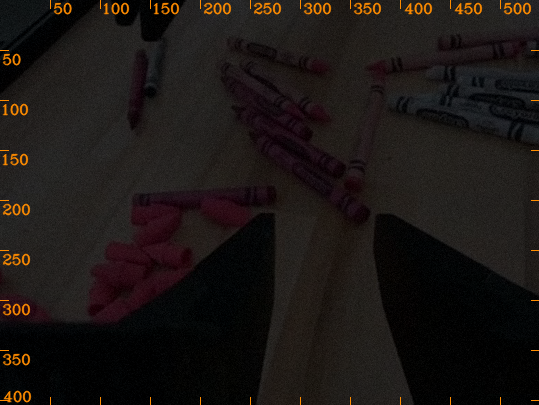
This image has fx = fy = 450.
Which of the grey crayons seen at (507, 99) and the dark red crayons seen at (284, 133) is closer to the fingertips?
The dark red crayons

